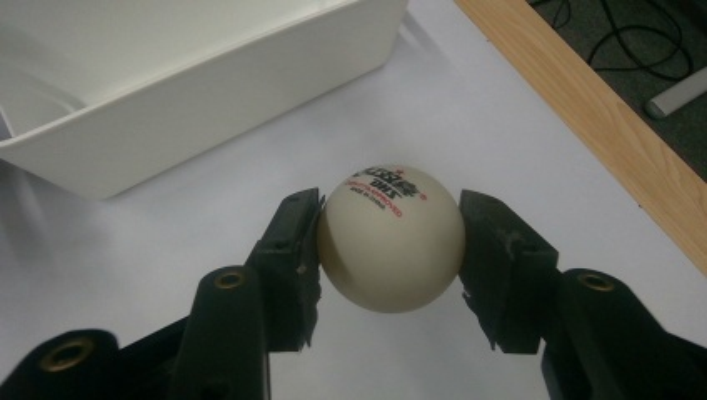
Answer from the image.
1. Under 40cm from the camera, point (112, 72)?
Yes
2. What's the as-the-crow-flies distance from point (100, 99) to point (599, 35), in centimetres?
Roughly 151.5cm
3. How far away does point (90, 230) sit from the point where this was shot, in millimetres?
Roughly 250mm
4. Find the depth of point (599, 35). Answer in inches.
Roughly 49.2in
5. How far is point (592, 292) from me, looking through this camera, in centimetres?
Roughly 6.5cm
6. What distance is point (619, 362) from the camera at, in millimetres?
Roughly 51mm
